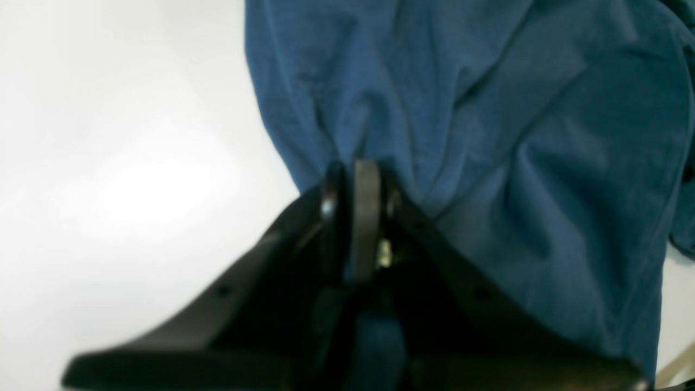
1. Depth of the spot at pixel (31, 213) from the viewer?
approximately 106 mm
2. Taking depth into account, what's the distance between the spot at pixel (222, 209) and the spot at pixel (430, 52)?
approximately 117 mm
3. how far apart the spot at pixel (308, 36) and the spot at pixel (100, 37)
approximately 83 mm
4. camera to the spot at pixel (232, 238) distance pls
approximately 124 mm
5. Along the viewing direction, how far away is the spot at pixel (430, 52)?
approximately 136 mm
